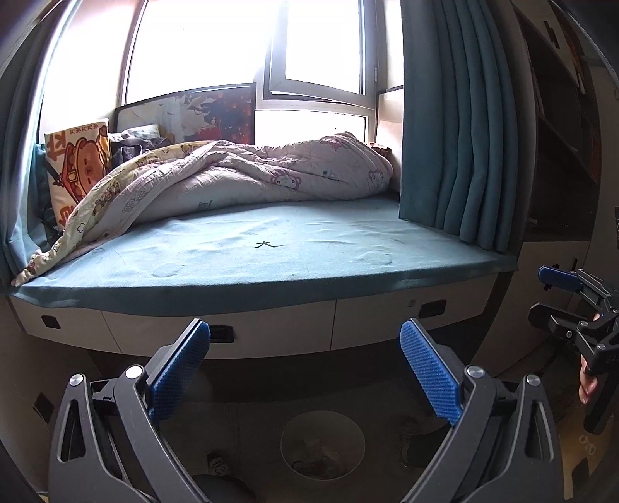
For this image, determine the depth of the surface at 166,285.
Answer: Around 12.5 inches.
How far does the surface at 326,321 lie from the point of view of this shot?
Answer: The camera is 16.5 inches from the surface at 326,321.
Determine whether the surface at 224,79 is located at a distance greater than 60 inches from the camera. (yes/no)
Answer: no
